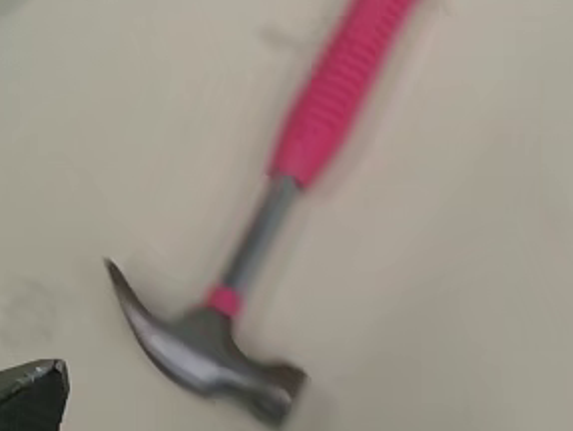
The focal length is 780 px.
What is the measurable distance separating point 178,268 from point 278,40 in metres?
0.093

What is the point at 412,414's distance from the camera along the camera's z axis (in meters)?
0.236

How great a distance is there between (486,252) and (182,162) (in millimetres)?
106

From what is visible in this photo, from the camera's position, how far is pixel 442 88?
28.3 cm

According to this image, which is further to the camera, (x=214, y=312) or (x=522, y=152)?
(x=522, y=152)

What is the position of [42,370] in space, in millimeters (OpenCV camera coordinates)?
(-30, 19, 94)

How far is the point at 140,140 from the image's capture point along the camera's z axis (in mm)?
277

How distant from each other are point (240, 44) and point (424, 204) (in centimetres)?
8.9

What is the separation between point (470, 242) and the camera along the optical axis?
0.259 m

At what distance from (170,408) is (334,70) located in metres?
0.124

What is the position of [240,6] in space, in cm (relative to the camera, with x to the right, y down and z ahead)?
(-1.7, -7.6, 29.9)

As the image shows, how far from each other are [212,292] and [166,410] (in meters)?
0.040

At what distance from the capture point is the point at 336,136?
0.265 m

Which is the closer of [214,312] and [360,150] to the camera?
[214,312]

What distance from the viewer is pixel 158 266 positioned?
0.259 metres

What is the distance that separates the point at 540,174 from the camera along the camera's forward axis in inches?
10.58

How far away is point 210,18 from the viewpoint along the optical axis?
0.976 feet

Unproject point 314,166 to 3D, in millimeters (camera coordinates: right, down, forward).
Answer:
(9, -15, 261)

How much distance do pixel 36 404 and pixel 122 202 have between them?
0.601ft

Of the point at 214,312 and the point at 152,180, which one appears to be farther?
the point at 152,180

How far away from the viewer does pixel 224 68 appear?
0.289m
